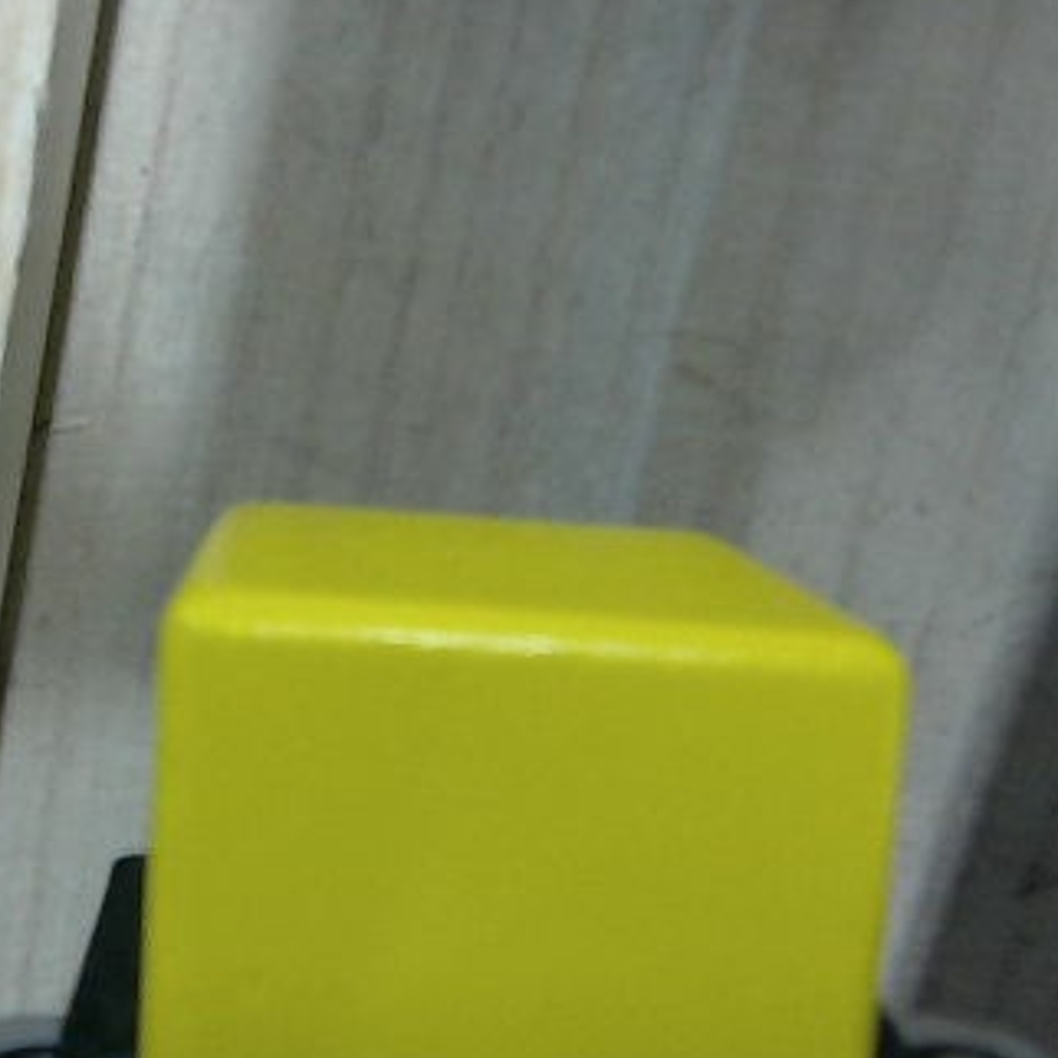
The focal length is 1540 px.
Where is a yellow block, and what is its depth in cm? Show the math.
Pixel: (520, 849)
Opposite edges: (152, 865), (880, 908)
Apparent size = sqrt((880 - 152)**2 + (908 - 865)**2) = 729 px
Real size ~ 5.3 cm
Depth = focal length * real size / apparent size = 1540 * 5.3 / 729 = 11.2 cm
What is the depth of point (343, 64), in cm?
17.9
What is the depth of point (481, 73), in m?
0.180
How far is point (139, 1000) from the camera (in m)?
0.112
